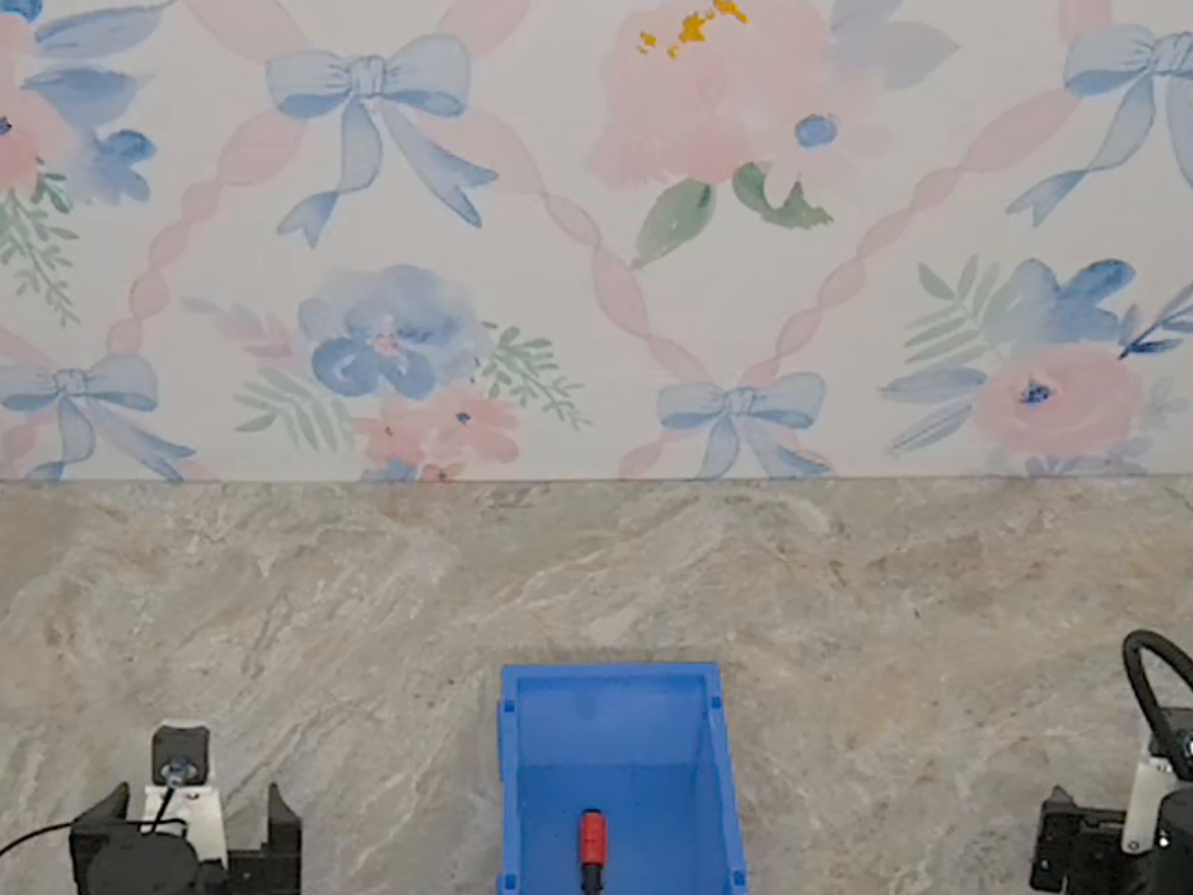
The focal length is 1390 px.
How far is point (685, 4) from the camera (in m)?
0.93
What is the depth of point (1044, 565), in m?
1.18
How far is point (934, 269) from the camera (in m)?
1.09
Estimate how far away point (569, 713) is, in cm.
110.3
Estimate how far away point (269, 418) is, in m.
1.21
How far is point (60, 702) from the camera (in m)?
1.09
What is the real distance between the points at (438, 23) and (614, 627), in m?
0.47
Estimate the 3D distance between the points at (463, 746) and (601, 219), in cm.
41.6
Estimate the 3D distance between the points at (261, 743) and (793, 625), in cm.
43.3
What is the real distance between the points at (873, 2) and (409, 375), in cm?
46.0
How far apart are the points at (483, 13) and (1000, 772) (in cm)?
65.7
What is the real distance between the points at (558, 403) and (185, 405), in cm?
32.0
